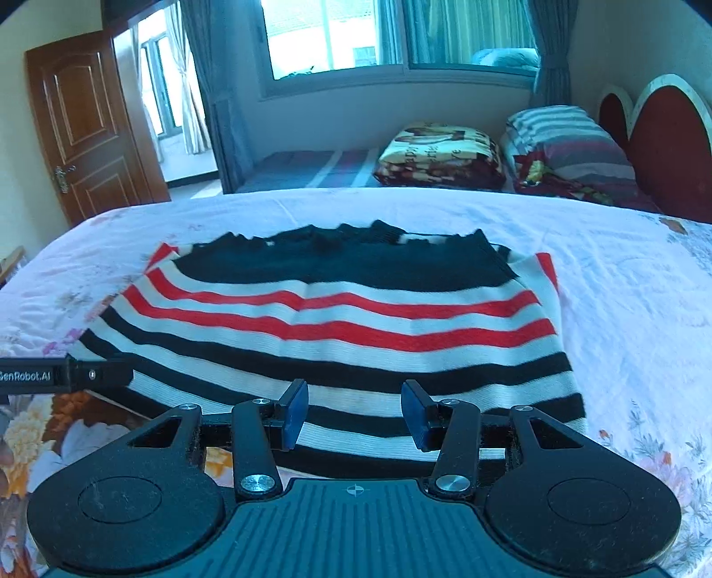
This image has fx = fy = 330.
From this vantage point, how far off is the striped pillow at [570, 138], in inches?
From the viewpoint of this photo, the striped pillow at [570, 138] is 38.0 inches away.
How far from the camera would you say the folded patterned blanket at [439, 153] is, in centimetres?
The depth of the folded patterned blanket at [439, 153] is 111.8 centimetres.
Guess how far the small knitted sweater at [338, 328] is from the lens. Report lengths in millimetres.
From the lens, the small knitted sweater at [338, 328] is about 247 millimetres away.
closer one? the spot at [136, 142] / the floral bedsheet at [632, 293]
Out of the spot at [136, 142] and the floral bedsheet at [632, 293], closest to the camera is the floral bedsheet at [632, 293].
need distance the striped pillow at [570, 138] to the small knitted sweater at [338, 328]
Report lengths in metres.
Going straight from the striped pillow at [570, 138] to the small knitted sweater at [338, 328] covers 1.303 metres.
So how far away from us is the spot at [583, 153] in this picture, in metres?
The z-distance from the camera to the spot at [583, 153] is 0.938 metres.
